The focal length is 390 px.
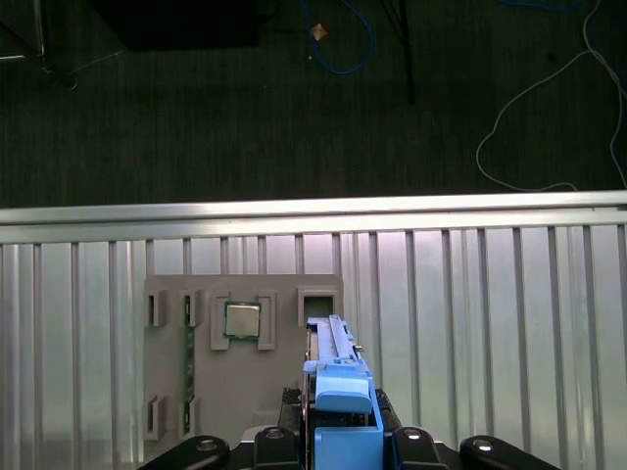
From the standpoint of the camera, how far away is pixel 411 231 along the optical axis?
16.59 inches

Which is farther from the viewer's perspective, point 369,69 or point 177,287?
point 369,69

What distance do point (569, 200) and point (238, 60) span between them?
1.114 meters

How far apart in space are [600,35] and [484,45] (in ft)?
1.341

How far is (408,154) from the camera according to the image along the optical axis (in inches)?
49.52

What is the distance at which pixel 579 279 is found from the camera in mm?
423

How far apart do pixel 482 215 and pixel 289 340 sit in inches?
9.75

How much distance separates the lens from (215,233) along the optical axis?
41.2cm

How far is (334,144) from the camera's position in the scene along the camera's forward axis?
1.248m

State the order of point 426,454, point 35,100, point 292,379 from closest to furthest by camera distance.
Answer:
point 426,454 → point 292,379 → point 35,100

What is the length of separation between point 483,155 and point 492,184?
0.332 feet

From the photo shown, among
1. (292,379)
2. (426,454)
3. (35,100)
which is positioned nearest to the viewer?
(426,454)

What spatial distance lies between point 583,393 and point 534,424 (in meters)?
0.064

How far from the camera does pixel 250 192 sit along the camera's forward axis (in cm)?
123.3

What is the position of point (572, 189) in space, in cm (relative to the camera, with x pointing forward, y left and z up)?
(128.3, -86.7, 16.7)

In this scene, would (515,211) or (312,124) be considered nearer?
(515,211)

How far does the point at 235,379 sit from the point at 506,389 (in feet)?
0.950

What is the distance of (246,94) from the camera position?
4.080 feet

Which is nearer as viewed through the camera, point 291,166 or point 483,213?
point 483,213

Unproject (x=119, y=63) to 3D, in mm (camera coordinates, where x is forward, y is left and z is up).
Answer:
(1232, 625, 566)

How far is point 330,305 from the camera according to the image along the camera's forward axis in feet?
1.314

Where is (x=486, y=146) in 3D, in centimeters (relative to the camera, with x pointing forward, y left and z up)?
(127.3, -57.0, 30.7)

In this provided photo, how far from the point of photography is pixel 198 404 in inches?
15.37
